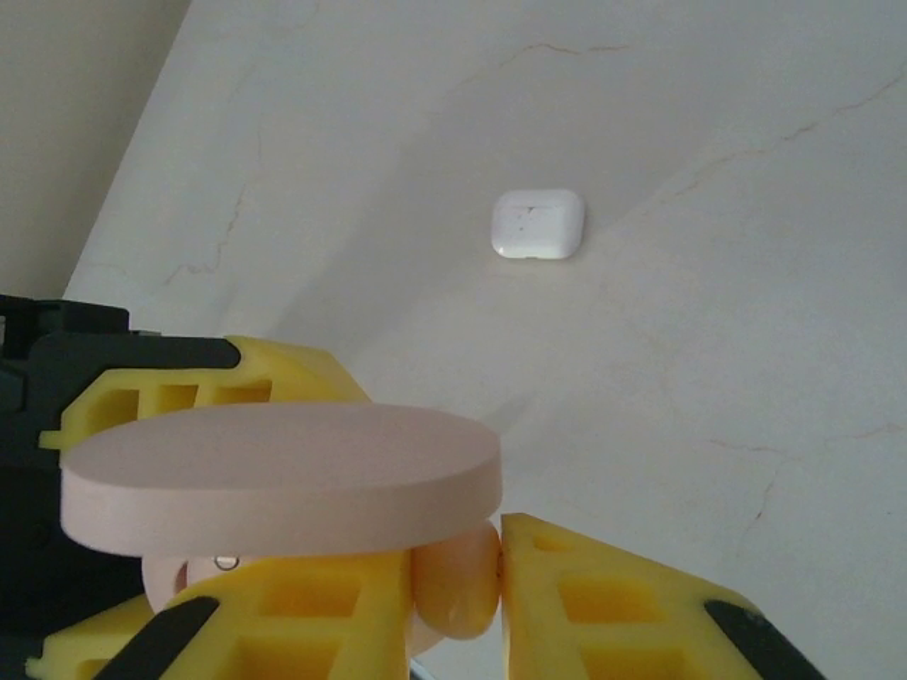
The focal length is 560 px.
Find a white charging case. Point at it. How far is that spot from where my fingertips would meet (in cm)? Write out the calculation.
Where the fingertips would meet: at (458, 539), depth: about 9.4 cm
White charging case: at (537, 224), depth: about 34.7 cm
Ahead = object depth - fingertip depth = 34.7 - 9.4 = 25.3 cm
Right of the fingertips: about 5.4 cm
Down from the fingertips: about -10.5 cm
Distance = sqrt(ahead^2 + right^2 + down^2) = sqrt(25.3^2 + 5.4^2 + (-10.5)^2) = 27.9 cm
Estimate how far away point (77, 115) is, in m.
0.584
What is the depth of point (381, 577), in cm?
6.9
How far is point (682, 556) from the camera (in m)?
0.303
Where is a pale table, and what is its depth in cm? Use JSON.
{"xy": [709, 369], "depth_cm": 31.1}
